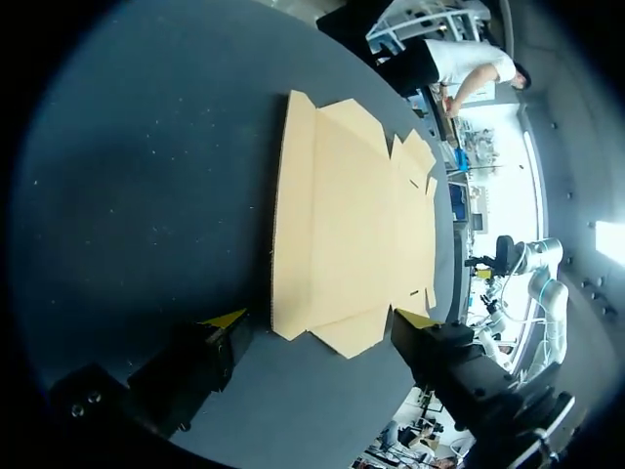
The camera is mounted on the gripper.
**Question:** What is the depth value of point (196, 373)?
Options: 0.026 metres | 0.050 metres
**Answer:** 0.050 metres

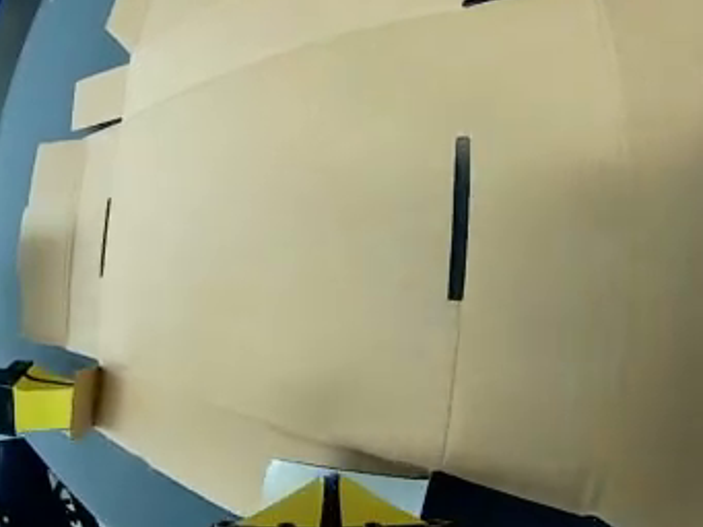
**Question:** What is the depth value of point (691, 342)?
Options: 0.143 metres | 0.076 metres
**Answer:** 0.076 metres

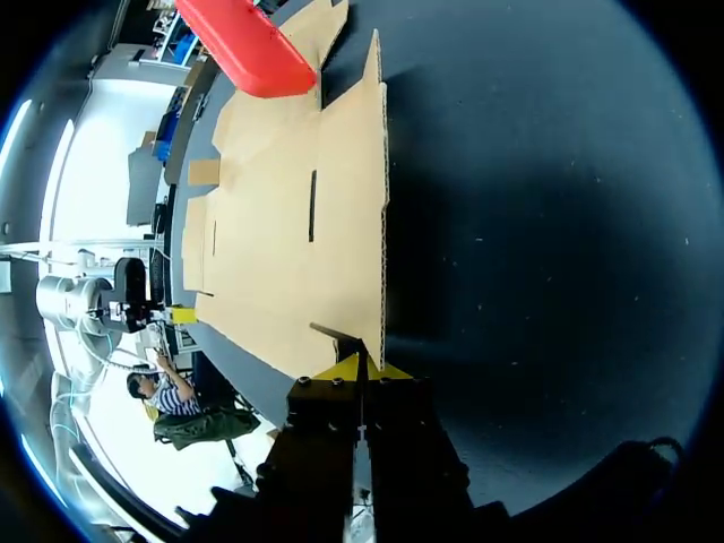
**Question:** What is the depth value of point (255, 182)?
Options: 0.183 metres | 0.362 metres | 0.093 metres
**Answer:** 0.183 metres

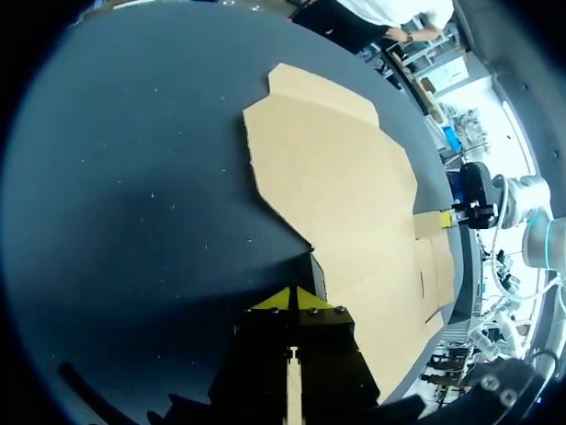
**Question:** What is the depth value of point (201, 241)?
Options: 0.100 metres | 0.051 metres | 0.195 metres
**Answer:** 0.100 metres

